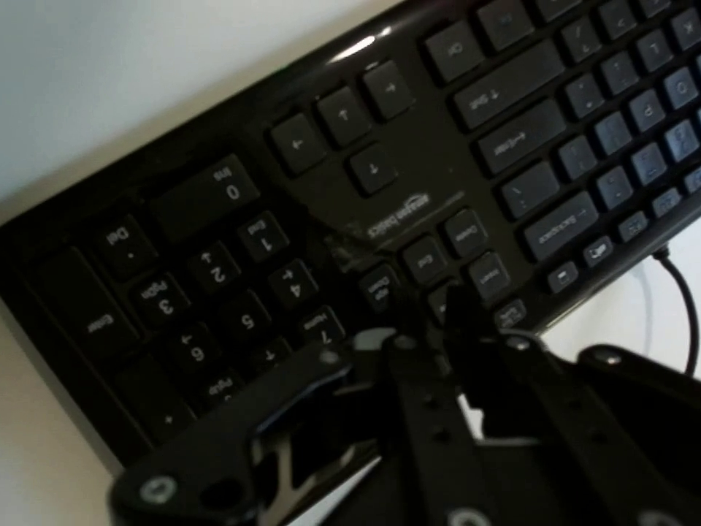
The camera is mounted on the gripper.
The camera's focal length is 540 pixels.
Query: Tell me the distance from the viewpoint to the dark keys located at (422,260).
Result: about 195 millimetres
Query: Out of pixel (399,28) and pixel (275,375), which one is the farther away?
Result: pixel (399,28)
Query: Give me the direct distance from pixel (348,118) to the dark keys located at (422,260).
Result: about 57 millimetres
Query: distance from camera to pixel (348,118)?
Result: about 184 millimetres
